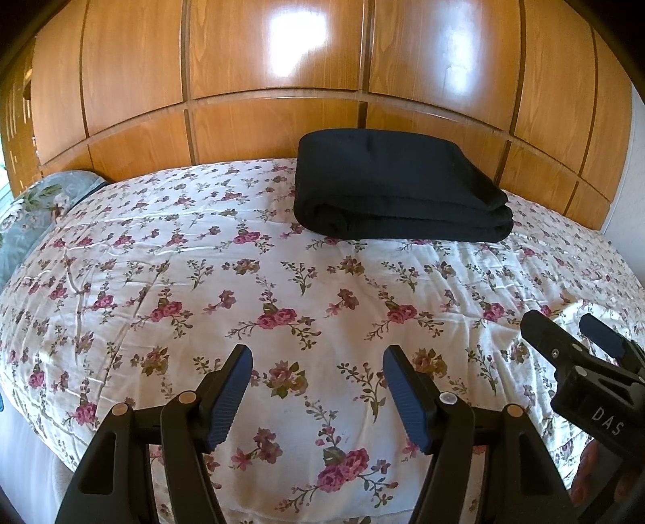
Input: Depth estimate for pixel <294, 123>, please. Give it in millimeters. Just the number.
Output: 456
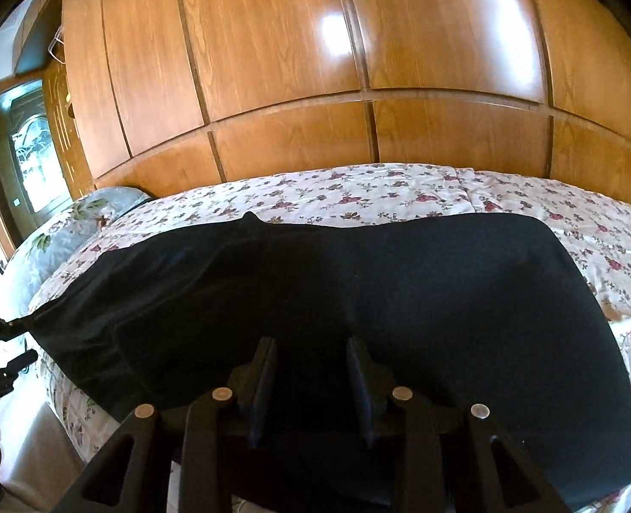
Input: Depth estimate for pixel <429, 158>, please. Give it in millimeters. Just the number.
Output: 471
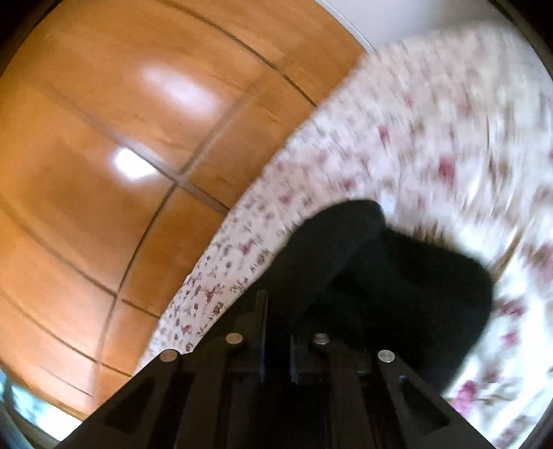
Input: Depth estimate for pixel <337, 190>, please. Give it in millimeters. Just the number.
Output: 249
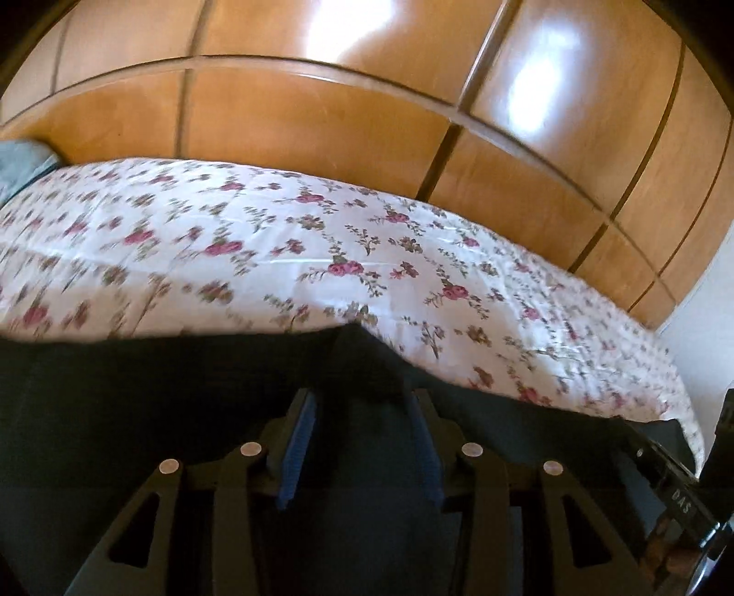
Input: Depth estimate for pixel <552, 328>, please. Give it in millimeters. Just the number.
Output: 269
